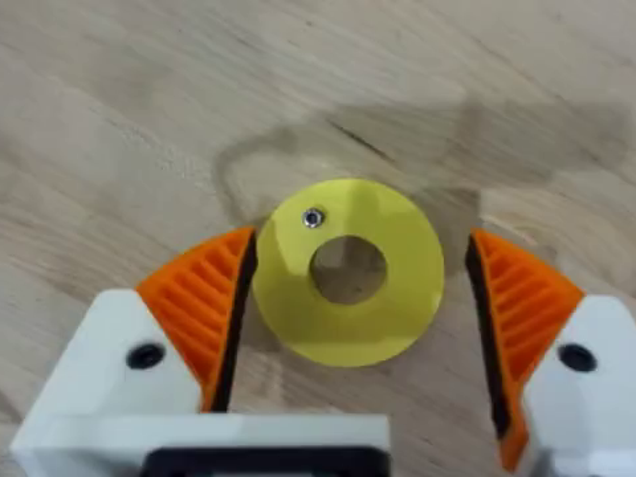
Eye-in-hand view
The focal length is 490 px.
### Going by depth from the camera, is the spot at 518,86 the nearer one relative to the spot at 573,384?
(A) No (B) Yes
(A)

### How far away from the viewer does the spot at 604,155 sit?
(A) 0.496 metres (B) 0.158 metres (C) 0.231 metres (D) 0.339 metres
(C)

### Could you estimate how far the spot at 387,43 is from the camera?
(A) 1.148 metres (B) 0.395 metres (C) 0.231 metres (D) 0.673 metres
(C)

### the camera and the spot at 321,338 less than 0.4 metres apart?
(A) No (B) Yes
(B)

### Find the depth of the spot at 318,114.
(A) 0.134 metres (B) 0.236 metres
(B)

